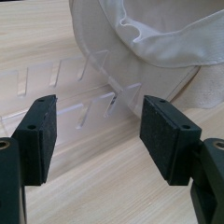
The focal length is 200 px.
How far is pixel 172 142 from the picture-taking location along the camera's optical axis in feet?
0.274

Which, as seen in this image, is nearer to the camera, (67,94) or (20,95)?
(20,95)

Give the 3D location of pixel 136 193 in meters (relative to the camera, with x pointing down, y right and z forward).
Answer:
(0.088, 0.026, 0.222)

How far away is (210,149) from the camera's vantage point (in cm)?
7.5

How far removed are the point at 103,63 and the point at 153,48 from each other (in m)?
0.088

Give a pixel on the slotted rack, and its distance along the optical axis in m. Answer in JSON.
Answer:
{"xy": [61, 93], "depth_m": 0.263}

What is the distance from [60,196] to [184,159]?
14.9 centimetres

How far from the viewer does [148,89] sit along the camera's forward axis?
8.37 inches

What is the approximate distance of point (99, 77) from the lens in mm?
292

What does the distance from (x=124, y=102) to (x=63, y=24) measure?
0.258 metres

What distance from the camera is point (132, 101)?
241 mm

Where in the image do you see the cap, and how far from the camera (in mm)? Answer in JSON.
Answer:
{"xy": [177, 42], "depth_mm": 164}

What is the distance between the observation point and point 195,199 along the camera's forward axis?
0.077m

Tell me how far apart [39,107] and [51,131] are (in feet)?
0.042

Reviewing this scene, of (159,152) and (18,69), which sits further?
(18,69)

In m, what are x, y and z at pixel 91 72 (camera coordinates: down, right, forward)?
(-0.053, -0.027, 0.269)

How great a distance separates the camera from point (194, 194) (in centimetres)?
7.8

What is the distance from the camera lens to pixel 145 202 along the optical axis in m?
0.218
